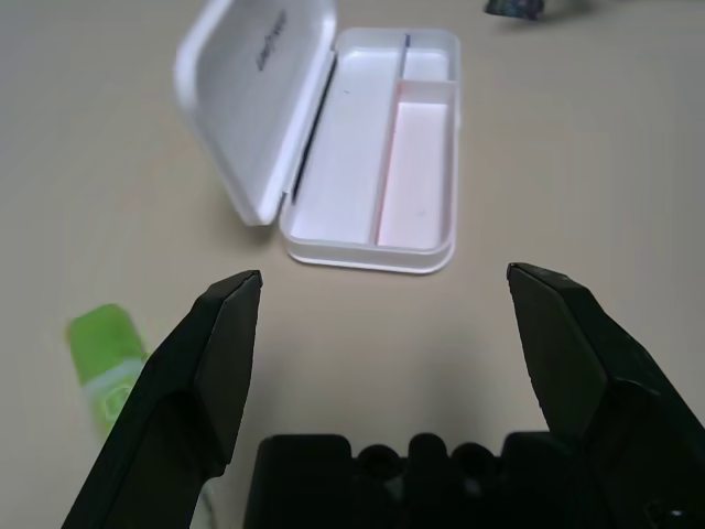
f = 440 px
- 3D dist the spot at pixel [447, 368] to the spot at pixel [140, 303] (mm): 146
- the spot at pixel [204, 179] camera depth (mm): 253
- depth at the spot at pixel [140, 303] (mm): 207
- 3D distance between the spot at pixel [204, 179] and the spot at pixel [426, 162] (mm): 129
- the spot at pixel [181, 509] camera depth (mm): 78
